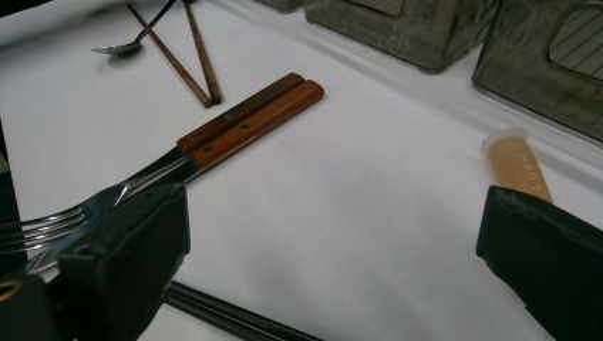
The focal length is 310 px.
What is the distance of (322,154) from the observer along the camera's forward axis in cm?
18.4

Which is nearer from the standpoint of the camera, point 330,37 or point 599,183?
point 599,183

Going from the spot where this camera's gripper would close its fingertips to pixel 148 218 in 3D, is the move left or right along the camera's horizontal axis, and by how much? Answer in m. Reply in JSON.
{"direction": "left", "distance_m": 0.043}

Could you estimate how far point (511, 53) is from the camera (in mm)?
172

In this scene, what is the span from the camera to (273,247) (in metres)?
0.15

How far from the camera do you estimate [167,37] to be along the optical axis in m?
0.32

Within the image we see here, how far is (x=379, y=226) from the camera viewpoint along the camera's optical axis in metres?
0.15

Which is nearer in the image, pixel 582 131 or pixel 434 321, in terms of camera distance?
pixel 434 321

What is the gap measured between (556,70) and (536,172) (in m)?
0.06

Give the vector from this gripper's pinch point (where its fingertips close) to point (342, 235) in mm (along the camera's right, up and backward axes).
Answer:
(11, -25, -38)

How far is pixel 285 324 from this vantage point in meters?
0.13

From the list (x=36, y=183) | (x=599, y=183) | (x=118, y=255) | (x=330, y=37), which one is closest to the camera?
(x=118, y=255)

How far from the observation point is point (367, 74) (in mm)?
228

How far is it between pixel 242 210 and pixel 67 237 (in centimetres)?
9.2

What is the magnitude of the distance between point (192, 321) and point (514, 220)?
4.95 inches

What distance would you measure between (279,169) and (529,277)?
0.13 m

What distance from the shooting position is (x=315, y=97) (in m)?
0.21

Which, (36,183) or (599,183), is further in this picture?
(36,183)

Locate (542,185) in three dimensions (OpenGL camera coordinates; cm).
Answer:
(11.2, -0.7, -14.3)

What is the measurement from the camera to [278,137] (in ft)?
0.65

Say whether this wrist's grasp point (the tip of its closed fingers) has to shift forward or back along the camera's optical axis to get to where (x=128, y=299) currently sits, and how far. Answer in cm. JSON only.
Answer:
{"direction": "back", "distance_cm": 5.1}

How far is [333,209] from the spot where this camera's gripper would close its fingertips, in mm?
50

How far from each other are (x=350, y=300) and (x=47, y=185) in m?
0.20

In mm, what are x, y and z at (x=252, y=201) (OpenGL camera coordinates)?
(-27, -17, -170)

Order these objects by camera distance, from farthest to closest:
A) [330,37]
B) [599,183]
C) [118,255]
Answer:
[330,37]
[599,183]
[118,255]

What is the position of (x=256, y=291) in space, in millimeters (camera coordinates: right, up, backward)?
(-20, -54, -138)
